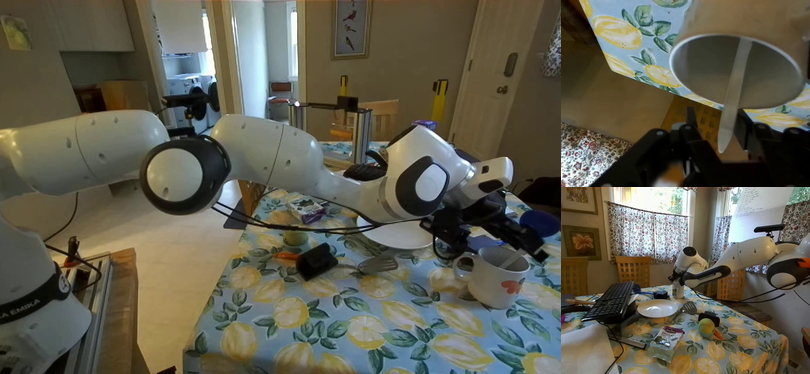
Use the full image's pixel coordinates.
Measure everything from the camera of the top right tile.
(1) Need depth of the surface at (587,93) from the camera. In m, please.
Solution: 1.177 metres
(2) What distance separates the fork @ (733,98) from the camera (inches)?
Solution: 5.6 inches
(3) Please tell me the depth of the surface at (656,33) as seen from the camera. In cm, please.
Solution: 26.8 centimetres
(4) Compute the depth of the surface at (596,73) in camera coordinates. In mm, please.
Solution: 1228 millimetres
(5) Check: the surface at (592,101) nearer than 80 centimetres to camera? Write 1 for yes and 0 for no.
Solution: 0
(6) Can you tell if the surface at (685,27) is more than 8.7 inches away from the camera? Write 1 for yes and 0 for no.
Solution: 0
